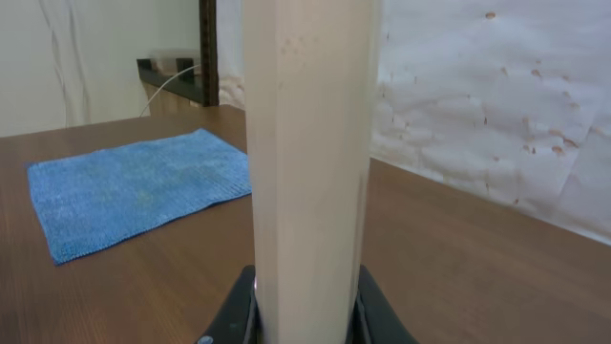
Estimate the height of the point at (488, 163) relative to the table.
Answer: 5.2 cm
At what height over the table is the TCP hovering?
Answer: 15.6 cm
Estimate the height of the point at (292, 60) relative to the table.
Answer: 22.1 cm
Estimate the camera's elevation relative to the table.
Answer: 22.7 cm
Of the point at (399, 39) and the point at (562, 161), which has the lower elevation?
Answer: The point at (562, 161)
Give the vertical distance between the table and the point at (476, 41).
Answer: 21.0 cm
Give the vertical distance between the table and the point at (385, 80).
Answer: 14.0 cm
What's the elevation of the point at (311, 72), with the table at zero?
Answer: 22.0 cm
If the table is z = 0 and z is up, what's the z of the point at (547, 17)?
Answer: 24.1 cm
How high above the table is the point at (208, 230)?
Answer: 0.0 cm
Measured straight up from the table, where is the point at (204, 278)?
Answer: 0.0 cm
